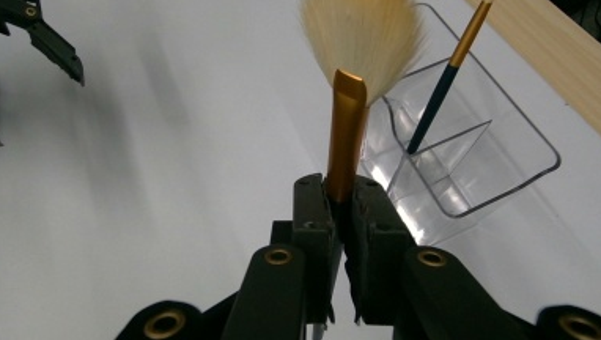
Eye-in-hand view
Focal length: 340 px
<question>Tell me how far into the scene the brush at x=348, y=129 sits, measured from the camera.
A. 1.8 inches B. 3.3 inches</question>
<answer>B</answer>
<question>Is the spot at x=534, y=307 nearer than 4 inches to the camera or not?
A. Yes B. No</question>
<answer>B</answer>
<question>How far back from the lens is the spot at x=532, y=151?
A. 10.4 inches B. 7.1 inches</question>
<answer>B</answer>
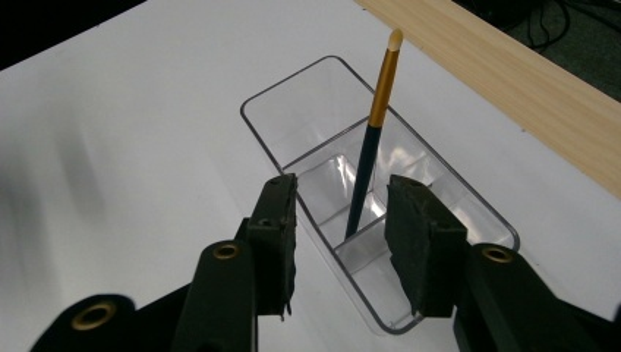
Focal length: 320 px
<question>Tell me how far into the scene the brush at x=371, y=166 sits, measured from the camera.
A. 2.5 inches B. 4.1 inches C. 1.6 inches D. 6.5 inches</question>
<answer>D</answer>
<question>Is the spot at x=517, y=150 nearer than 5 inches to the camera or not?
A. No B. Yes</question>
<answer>A</answer>
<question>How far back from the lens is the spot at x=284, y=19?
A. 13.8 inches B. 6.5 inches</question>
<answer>A</answer>
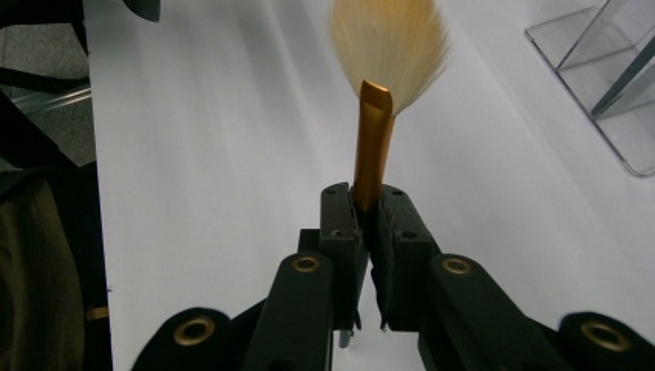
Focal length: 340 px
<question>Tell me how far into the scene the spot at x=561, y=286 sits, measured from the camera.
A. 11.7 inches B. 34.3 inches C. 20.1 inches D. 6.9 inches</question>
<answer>D</answer>
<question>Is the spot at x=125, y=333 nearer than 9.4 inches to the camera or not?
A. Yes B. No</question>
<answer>A</answer>
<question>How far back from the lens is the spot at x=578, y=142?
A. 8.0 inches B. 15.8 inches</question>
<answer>A</answer>
